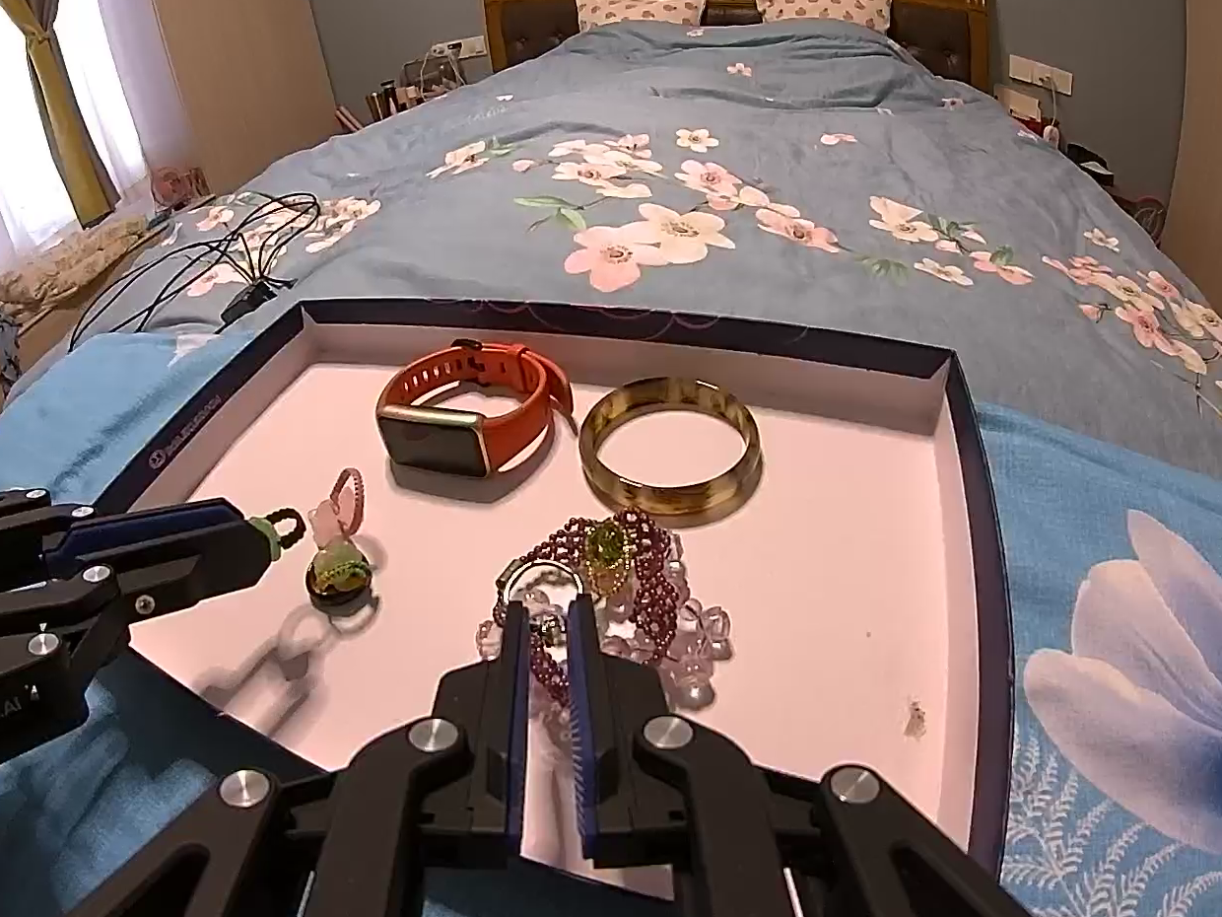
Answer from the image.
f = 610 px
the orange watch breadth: 7 centimeters
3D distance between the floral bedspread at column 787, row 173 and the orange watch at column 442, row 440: 69 centimeters
